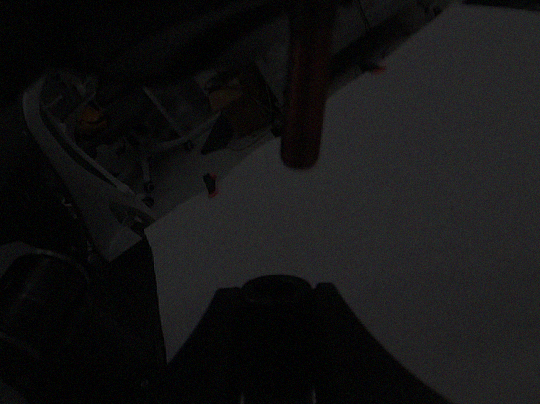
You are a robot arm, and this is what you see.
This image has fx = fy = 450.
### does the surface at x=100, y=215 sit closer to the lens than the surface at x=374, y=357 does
no

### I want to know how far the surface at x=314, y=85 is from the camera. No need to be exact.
4 in

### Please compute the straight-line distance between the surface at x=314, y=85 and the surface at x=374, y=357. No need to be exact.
2 in

